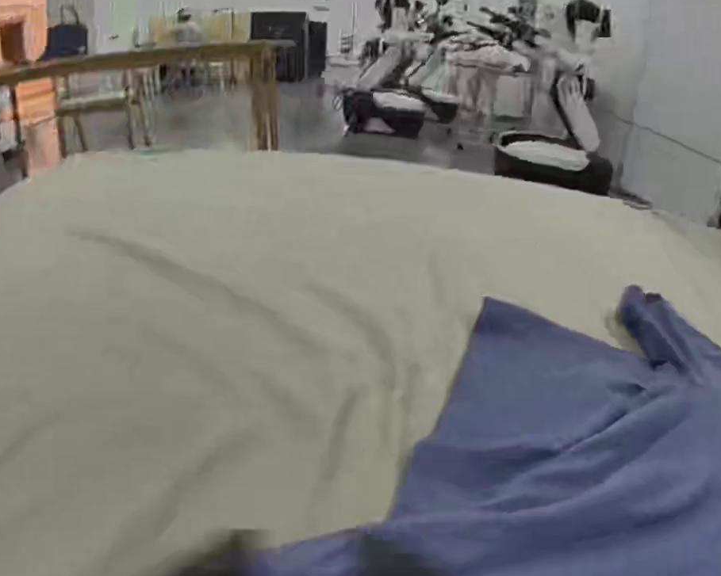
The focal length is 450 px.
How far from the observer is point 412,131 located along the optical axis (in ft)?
12.29

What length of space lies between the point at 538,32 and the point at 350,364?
2.38 meters

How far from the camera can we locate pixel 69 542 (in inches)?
7.89

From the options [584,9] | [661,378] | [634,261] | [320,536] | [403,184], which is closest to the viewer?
[320,536]

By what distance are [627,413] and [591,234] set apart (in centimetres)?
55.2

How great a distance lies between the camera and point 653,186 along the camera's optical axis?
279.0cm

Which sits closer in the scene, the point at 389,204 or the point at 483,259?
the point at 483,259

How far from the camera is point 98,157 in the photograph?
101.2 centimetres

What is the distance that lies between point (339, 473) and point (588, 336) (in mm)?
317

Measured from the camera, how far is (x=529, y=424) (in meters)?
0.33

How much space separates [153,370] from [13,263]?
35.3cm

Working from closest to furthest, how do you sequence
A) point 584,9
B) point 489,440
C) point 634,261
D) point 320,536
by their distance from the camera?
point 320,536
point 489,440
point 634,261
point 584,9

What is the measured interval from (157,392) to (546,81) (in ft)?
9.16

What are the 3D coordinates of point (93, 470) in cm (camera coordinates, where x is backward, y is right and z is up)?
(-25.0, -17.9, -12.1)

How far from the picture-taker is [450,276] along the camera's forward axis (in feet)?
1.83

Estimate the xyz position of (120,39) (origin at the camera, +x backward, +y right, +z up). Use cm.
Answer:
(-578.9, -359.5, 406.5)

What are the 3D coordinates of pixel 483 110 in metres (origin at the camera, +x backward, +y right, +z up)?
(-3.978, 1.169, 1.670)

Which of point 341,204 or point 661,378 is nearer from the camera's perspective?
point 661,378

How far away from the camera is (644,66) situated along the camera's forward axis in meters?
2.68

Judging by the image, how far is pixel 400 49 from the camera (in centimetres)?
341.2

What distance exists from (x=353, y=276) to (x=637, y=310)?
1.139 ft

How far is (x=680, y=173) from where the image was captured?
2.52 m

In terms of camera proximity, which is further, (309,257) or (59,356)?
(309,257)
